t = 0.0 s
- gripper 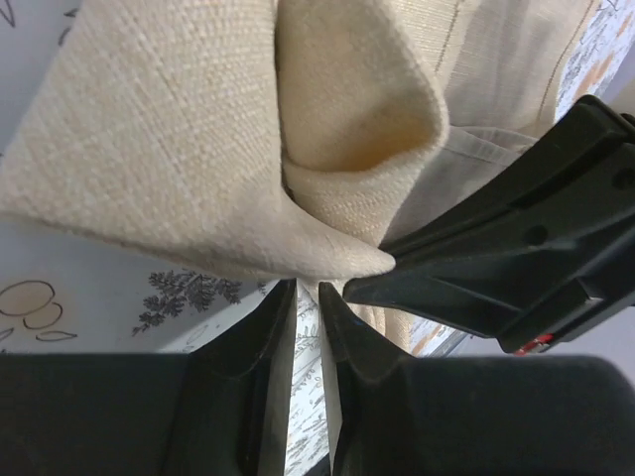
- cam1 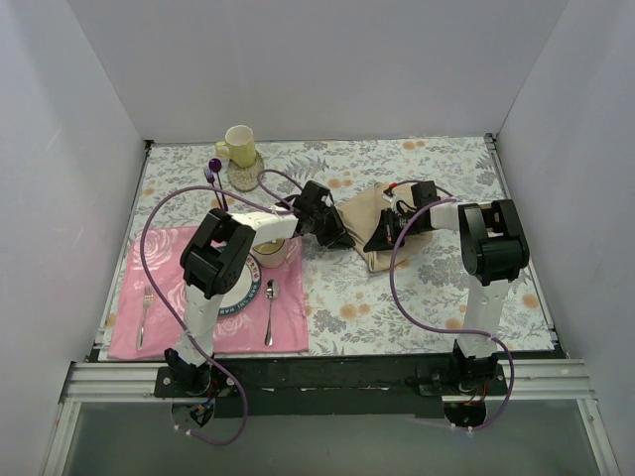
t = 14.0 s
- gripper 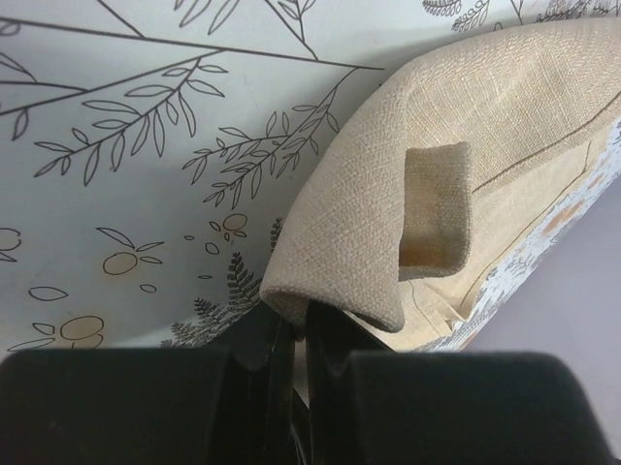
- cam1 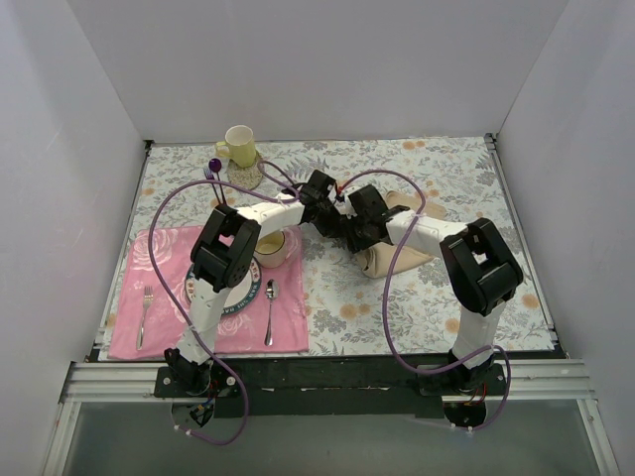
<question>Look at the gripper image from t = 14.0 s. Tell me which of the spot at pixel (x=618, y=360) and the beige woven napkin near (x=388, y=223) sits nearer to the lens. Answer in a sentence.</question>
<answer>Pretty sure it's the beige woven napkin near (x=388, y=223).</answer>
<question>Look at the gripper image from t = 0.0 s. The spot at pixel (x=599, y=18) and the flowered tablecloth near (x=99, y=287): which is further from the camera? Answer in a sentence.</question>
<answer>The spot at pixel (x=599, y=18), it's more distant.</answer>
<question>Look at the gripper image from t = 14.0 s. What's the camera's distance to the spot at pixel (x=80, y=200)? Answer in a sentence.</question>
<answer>It's 8.3 centimetres away.</answer>
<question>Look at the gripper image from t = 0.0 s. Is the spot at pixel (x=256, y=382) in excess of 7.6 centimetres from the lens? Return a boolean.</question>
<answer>False</answer>
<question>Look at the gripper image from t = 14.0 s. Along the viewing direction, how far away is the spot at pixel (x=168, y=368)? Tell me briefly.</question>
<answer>Roughly 3.3 centimetres from the viewpoint.</answer>
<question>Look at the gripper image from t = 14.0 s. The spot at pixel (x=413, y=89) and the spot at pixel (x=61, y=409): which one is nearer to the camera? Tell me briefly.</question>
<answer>Closer: the spot at pixel (x=61, y=409)</answer>
